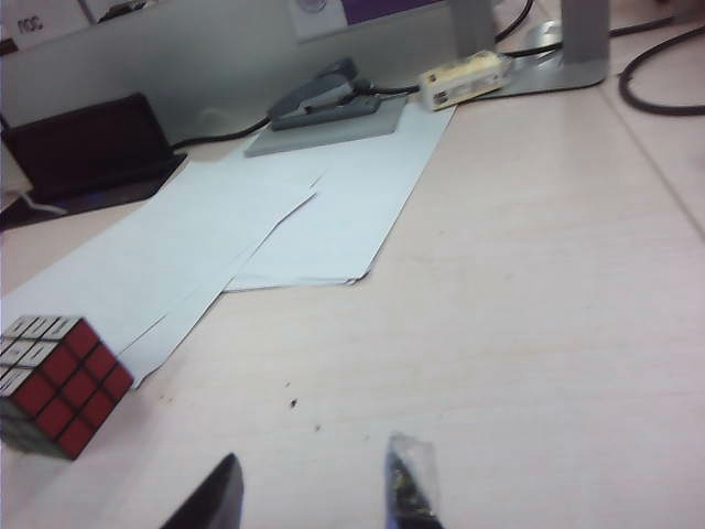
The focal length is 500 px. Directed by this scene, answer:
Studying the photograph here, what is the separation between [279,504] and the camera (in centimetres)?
22.7

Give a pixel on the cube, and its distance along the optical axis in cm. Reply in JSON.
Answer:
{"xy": [55, 382], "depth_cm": 27.3}

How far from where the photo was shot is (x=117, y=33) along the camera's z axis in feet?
1.98

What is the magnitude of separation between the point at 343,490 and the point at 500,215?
8.43 inches

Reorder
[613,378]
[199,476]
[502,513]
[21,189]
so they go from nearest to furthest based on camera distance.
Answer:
[502,513] → [613,378] → [199,476] → [21,189]

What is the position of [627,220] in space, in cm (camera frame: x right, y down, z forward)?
(16.5, -2.6, 30.9)

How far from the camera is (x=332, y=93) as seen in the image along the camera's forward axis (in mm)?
569

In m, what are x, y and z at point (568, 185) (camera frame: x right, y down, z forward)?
(0.149, -0.055, 0.356)

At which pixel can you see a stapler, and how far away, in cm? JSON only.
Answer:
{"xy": [322, 92], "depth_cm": 57.1}

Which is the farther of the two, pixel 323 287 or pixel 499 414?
pixel 323 287

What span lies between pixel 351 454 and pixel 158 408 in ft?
0.43

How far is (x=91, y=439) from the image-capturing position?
29.4 cm

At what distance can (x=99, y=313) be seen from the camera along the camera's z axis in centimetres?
40.1

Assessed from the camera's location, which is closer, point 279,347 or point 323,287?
point 279,347

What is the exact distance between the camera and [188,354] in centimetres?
32.9

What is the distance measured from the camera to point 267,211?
457 millimetres

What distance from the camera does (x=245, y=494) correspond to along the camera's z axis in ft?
0.78

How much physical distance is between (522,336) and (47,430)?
0.26 m

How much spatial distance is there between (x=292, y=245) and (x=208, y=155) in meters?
0.29
